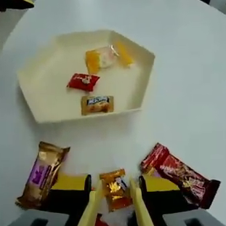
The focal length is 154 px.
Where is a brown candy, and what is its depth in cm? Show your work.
Position in the image: (96, 104)
Opposite edges: (81, 106), (113, 102)
Size in pixels = √((113 − 81)² + (106 − 102)²) = 32 px
Real size ≈ 4.2 cm
Depth = focal length × real size / size in pixels = 154 × 4.2 / 32 = 20.2 cm
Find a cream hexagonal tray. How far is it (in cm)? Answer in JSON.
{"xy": [35, 75], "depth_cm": 22.9}
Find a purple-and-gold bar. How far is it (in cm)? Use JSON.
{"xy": [41, 165], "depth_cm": 13.9}
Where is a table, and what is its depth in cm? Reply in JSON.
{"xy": [206, 61], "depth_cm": 29.7}
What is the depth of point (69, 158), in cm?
16.3
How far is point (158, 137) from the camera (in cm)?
18.4
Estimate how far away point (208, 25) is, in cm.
46.1
